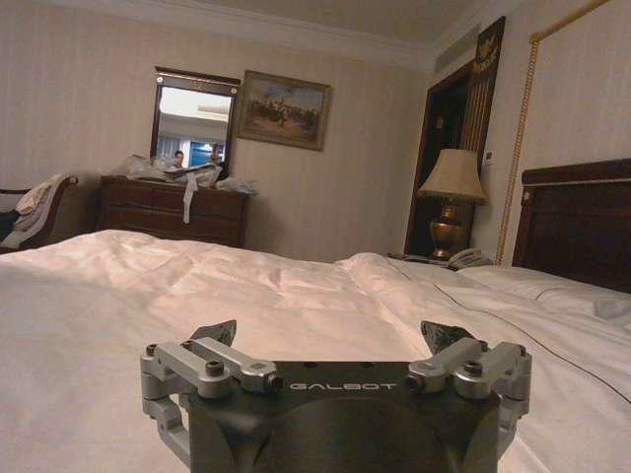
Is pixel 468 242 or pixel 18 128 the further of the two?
pixel 18 128

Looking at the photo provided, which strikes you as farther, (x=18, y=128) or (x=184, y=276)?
(x=18, y=128)

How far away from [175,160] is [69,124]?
1.005 m

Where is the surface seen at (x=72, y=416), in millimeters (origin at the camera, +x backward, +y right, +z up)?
(-413, -258, -192)

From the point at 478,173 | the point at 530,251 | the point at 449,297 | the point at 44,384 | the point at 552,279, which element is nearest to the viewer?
the point at 44,384

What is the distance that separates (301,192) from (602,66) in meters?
2.504

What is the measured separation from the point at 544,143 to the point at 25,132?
161.22 inches

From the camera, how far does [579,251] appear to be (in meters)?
1.702

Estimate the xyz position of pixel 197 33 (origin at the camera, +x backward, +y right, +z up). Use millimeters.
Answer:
(-3514, -1040, 1898)

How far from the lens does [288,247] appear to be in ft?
12.538

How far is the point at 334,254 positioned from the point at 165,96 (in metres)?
2.171

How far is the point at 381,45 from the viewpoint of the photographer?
12.177 feet

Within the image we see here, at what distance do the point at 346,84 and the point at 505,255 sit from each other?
90.23 inches

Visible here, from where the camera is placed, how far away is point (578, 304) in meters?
1.230

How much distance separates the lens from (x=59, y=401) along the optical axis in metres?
0.433

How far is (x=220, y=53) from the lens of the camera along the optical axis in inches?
139.90

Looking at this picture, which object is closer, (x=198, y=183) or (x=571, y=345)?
(x=571, y=345)

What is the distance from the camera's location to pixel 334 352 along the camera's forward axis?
2.208 ft

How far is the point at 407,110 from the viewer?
150.08 inches

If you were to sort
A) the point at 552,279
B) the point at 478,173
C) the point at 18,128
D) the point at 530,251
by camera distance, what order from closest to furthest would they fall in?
1. the point at 552,279
2. the point at 530,251
3. the point at 478,173
4. the point at 18,128

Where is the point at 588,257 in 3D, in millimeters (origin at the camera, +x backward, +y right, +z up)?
(-1653, 1198, -79)

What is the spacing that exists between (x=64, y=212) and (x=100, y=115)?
108.9 cm

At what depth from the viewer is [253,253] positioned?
1704mm
